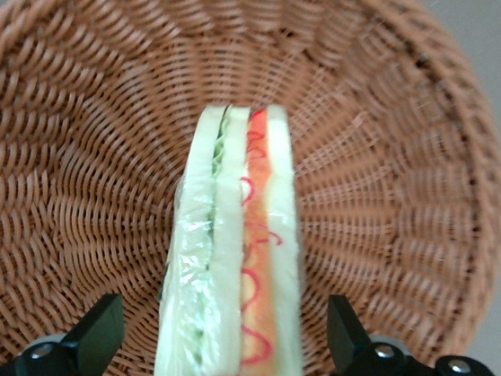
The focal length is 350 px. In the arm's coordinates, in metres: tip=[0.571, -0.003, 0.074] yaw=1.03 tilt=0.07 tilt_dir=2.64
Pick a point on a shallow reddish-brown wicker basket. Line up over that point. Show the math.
Shallow reddish-brown wicker basket: pixel (92, 75)
Spot straight below the gripper: (228, 300)
Gap right in the image ~ -0.081 m
Gap up in the image ~ 0.115 m
Image right, in the arm's axes = (cos(yaw), sin(yaw)) = (cos(1.03), sin(1.03)) = (0.515, 0.857)
Image up, in the arm's axes = (-sin(yaw), cos(yaw)) = (-0.857, 0.515)
Move = gap right * image right + gap up * image up = -0.081 * (0.515, 0.857) + 0.115 * (-0.857, 0.515) = (-0.140, -0.010) m
Goal = tip + move = (0.571, -0.003) + (-0.140, -0.010) = (0.431, -0.013) m
Length of the move = sqrt((-0.140)**2 + (-0.010)**2) = 0.140 m
Already lined up (within 0.02 m)? 0.140 >= 0.02, so no
